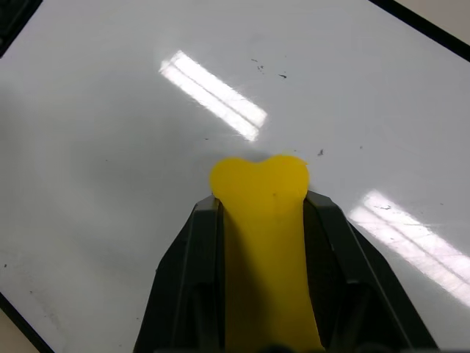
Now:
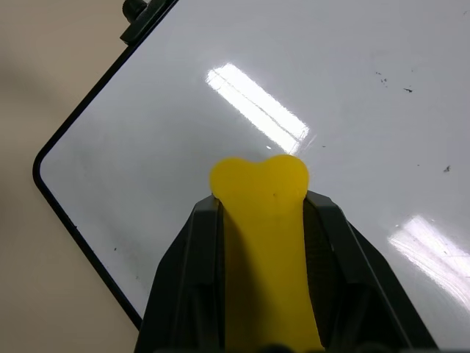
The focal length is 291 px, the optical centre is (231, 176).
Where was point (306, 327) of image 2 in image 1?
moved
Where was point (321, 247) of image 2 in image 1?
on the gripper
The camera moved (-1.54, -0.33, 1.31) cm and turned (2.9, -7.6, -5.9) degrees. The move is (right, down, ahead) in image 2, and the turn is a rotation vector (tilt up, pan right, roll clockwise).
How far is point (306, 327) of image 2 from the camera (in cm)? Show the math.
Same point in image 1: it moved, so can't triangulate
Estimated depth ~ 8.3 cm
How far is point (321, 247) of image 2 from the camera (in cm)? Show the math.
Same point in image 1: it moves with the camera, so can't triangulate
Estimated depth ~ 7.3 cm
